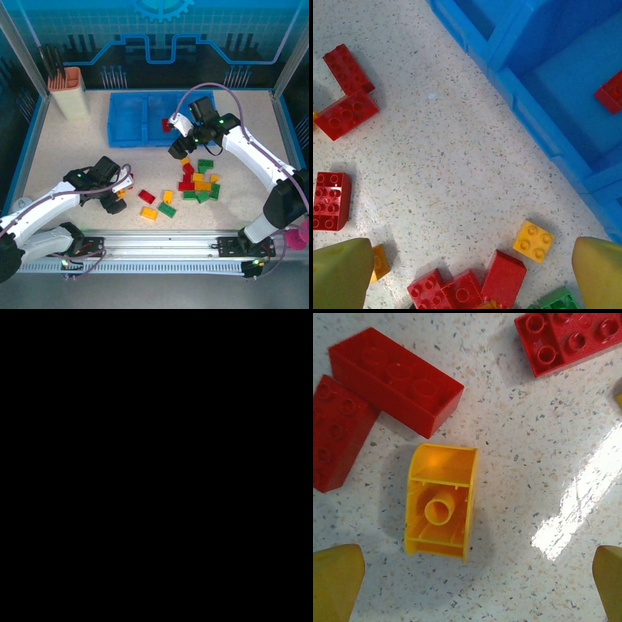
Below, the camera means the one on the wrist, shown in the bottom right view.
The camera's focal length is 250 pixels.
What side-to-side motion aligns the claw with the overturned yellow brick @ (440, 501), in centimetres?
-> 1.8 centimetres left
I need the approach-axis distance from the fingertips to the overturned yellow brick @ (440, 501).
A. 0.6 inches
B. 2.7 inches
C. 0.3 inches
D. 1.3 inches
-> D
